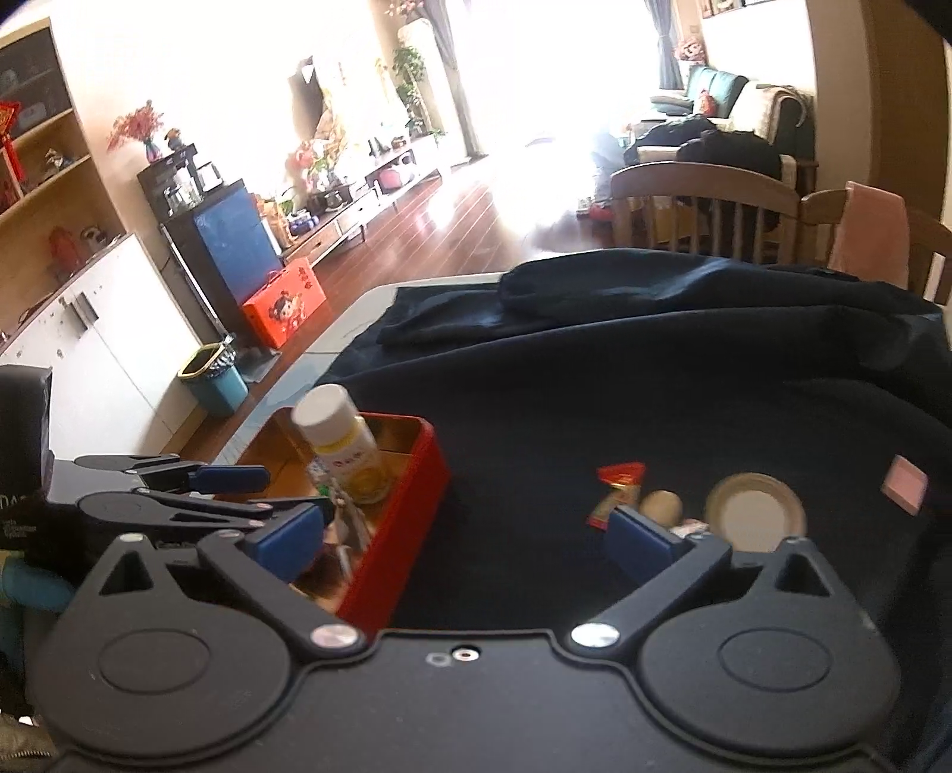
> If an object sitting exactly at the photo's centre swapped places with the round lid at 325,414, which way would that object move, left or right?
left
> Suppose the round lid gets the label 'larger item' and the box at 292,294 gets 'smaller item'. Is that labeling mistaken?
yes
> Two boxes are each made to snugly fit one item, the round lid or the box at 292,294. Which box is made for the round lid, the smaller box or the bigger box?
the smaller box
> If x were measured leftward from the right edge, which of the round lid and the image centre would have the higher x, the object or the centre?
the object
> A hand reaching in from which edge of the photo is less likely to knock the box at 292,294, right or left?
right
